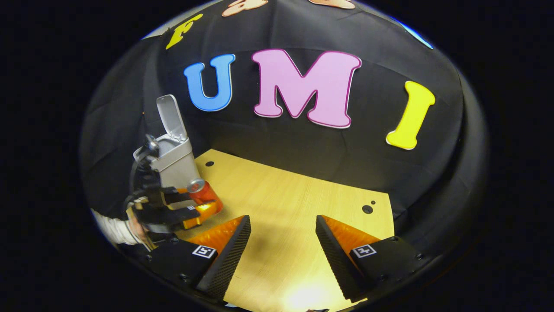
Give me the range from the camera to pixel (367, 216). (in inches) approximately 18.0 inches
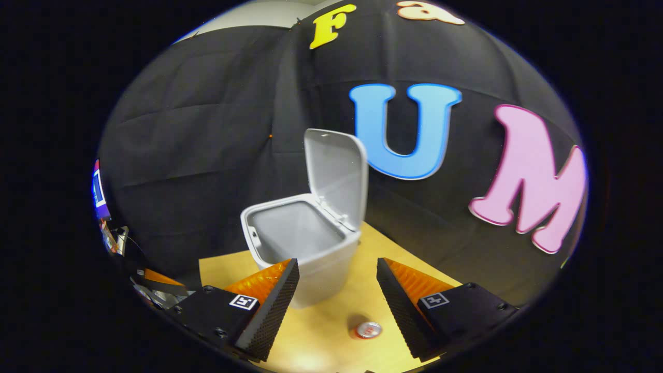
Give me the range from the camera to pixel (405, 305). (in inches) approximately 2.8 inches
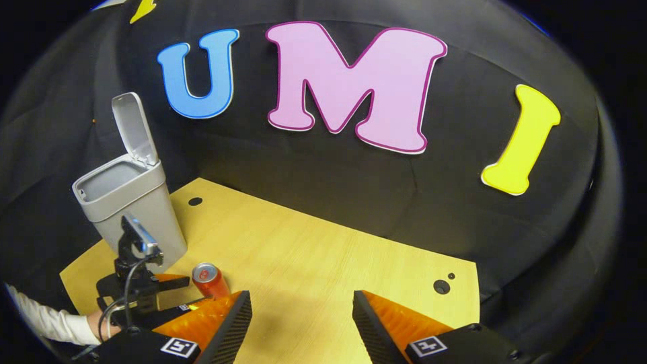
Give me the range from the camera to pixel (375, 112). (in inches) approximately 16.8 inches
